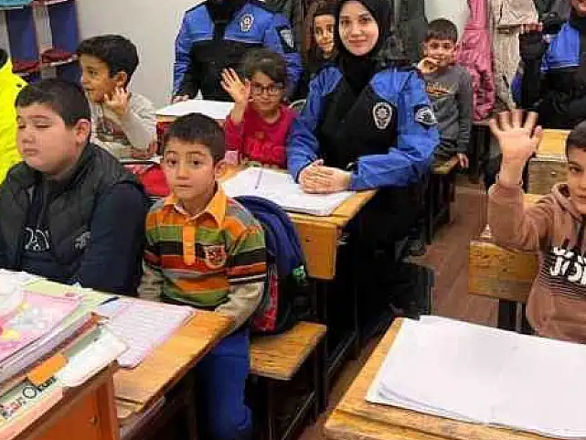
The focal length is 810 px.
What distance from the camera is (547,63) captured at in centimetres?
387

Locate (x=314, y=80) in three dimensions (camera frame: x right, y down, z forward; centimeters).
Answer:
(8, -54, 315)

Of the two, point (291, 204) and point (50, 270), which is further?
point (291, 204)

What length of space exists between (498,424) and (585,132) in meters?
0.88

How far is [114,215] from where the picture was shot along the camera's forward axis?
6.78 ft

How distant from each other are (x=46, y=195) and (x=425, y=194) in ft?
7.62

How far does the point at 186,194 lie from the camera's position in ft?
7.03

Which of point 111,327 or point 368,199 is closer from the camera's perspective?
point 111,327

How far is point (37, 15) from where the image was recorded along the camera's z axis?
20.3 ft

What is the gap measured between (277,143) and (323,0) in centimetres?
215

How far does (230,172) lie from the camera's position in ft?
9.87

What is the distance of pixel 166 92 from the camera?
6350mm

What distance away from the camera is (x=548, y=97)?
3.93m

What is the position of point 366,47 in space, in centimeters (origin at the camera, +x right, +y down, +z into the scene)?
(27, -64, 296)

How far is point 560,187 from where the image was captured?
2.02 m

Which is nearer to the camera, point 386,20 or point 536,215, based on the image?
point 536,215

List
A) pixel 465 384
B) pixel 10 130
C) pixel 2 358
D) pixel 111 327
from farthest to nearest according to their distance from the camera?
pixel 10 130
pixel 111 327
pixel 465 384
pixel 2 358

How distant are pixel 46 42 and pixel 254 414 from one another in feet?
15.7

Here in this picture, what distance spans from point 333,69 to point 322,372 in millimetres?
1152

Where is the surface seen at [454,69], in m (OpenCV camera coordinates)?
(0.89, -0.83, 4.41)

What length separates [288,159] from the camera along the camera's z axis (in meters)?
3.06

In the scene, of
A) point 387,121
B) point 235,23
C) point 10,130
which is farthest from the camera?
point 235,23

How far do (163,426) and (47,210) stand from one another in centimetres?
63
